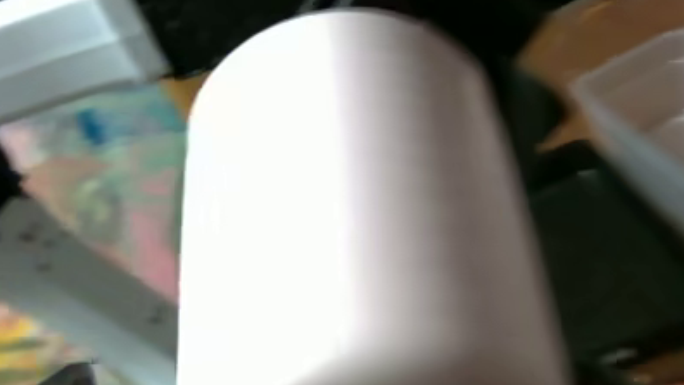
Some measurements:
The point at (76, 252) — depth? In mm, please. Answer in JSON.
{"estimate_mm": 386}
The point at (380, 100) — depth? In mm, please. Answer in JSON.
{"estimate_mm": 96}
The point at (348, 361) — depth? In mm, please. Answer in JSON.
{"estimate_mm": 69}
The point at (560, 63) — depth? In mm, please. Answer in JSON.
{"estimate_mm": 866}
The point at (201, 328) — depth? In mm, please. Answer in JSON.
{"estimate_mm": 79}
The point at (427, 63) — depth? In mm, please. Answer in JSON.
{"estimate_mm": 105}
